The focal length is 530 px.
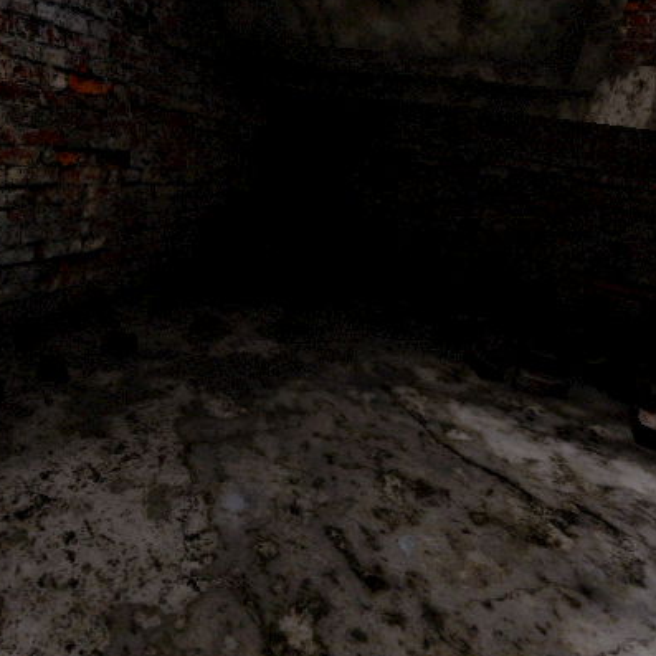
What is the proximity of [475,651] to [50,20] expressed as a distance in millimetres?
2926

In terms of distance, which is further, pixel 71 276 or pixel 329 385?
pixel 71 276

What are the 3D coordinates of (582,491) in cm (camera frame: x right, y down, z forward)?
(98, 63, 218)

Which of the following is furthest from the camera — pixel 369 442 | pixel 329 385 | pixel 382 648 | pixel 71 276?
pixel 71 276

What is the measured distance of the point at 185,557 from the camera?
1460 millimetres

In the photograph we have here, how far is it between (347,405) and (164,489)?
39.8 inches

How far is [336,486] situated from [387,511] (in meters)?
0.19

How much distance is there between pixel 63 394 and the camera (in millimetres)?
2098

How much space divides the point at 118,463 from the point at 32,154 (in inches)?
63.9

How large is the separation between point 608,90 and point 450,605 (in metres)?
2.87

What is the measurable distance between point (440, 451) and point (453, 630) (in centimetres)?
88

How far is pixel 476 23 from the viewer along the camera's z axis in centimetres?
280

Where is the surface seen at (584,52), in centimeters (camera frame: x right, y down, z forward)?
(127, -139, 267)

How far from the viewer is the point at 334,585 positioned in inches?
58.3

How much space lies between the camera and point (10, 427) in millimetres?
1831

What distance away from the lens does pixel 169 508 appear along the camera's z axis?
5.32 feet

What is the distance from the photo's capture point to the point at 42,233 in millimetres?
2616

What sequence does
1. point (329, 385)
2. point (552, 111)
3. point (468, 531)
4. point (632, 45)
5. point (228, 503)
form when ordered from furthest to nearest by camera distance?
point (632, 45) → point (552, 111) → point (329, 385) → point (468, 531) → point (228, 503)

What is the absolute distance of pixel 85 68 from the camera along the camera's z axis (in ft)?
8.41

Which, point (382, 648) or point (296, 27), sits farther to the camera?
point (296, 27)

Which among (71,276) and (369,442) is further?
(71,276)

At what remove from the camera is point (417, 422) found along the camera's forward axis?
246 cm

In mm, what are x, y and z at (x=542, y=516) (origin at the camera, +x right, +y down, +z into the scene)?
(749, 660, 1974)
